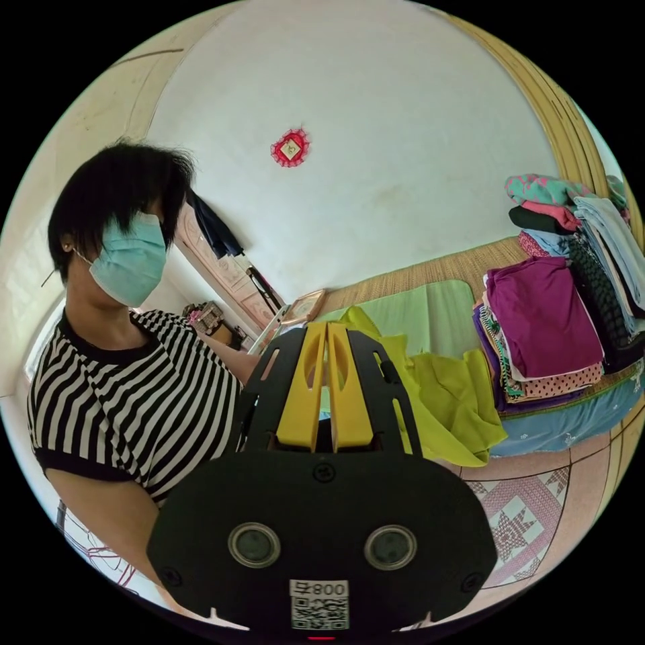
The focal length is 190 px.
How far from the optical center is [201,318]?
10.078 feet

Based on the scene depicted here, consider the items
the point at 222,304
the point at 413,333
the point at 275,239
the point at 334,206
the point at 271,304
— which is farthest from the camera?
the point at 222,304

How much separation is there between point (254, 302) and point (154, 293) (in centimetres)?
256.8

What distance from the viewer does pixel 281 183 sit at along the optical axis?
4.014 feet

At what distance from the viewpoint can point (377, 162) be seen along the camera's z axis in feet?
2.885

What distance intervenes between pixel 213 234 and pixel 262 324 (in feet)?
5.563

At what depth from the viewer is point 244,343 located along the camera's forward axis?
127.57 inches

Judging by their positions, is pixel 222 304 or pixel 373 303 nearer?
pixel 373 303

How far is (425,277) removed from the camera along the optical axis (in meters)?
1.096

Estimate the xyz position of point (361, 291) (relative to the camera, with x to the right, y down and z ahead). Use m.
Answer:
(0.323, -0.303, 1.472)

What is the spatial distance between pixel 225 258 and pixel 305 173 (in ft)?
5.875

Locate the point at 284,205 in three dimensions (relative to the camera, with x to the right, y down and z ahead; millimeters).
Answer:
(-305, -1031, 1369)

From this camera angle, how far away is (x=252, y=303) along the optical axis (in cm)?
286.4

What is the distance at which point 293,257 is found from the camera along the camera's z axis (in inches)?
67.89

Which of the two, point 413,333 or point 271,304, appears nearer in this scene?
point 413,333

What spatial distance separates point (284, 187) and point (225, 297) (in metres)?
2.329

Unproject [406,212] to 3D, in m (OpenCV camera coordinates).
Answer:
(0.570, -0.771, 1.037)

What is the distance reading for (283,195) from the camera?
1.300m

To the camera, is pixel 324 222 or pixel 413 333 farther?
pixel 324 222

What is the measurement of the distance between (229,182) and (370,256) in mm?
1515

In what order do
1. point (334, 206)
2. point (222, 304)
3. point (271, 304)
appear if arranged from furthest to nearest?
1. point (222, 304)
2. point (271, 304)
3. point (334, 206)

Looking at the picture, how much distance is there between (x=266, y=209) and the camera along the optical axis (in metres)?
1.453

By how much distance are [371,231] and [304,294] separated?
3.336 ft
